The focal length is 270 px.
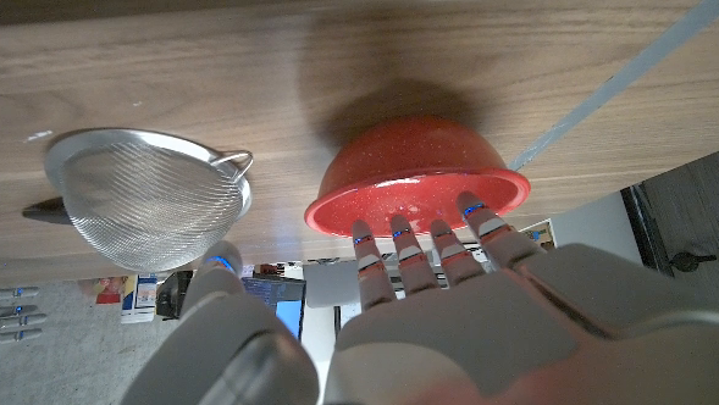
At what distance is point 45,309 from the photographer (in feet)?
2.980

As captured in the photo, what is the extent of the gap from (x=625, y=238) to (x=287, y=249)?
6.158ft

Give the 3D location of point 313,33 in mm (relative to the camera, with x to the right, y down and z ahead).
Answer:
(-21, -71, 128)

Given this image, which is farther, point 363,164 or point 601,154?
point 601,154

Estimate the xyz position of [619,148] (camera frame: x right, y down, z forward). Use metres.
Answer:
(0.248, -0.047, 0.267)

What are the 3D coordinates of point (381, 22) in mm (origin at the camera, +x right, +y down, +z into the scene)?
(10, -74, 126)

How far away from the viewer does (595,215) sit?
1.563 meters

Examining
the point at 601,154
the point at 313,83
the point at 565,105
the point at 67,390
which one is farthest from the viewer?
the point at 67,390

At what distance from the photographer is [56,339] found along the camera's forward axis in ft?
3.038

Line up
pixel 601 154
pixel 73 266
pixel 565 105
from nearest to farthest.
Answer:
pixel 565 105 → pixel 601 154 → pixel 73 266

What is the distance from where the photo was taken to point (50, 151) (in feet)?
0.588

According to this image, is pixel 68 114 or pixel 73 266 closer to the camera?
pixel 68 114

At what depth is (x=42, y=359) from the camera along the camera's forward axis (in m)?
0.876

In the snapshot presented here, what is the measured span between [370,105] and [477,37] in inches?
2.60

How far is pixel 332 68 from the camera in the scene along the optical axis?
0.483 ft

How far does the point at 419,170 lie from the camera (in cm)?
14.0

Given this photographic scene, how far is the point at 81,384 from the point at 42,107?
1.412m

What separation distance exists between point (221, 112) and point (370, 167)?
0.327 ft

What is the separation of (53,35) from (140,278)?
1.270m

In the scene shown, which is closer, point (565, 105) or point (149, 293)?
point (565, 105)

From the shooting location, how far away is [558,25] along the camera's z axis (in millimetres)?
137

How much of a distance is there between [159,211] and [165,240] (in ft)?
0.075

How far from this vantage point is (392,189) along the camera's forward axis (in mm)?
274
